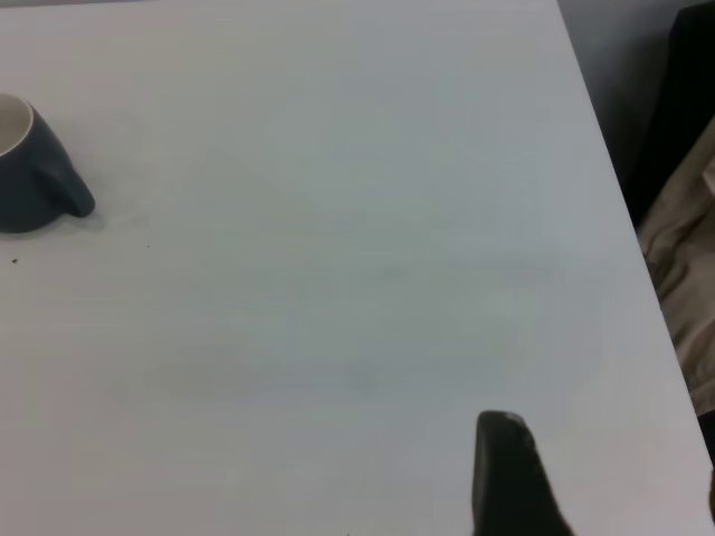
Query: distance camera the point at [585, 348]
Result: Roughly 20.5 inches.
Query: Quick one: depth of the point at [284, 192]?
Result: About 24.0 inches from the camera.
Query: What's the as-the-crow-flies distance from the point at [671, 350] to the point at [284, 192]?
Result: My estimate is 13.5 inches.
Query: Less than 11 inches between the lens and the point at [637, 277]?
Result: no
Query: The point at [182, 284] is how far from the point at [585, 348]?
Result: 12.7 inches or so.
